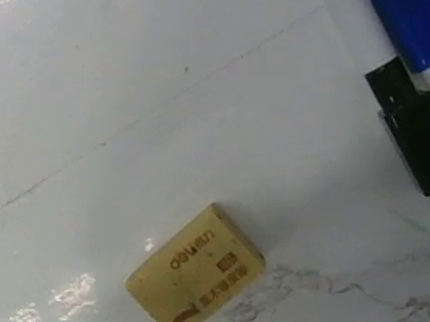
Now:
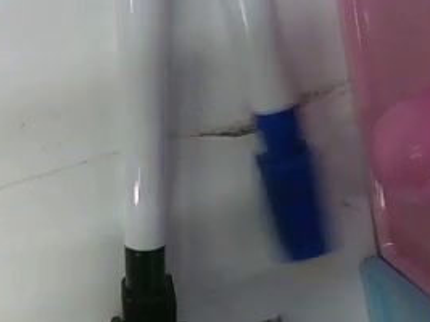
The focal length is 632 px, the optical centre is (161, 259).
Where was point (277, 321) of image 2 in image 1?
out of view
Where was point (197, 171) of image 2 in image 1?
out of view
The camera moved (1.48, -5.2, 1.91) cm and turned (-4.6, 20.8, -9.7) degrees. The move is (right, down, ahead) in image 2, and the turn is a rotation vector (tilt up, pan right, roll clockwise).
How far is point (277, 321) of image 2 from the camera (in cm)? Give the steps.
Same point in image 1: out of view, so can't triangulate
Depth by eye ~ 15.8 cm
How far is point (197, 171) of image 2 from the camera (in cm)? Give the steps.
Same point in image 1: out of view, so can't triangulate
Depth by eye ~ 14.0 cm
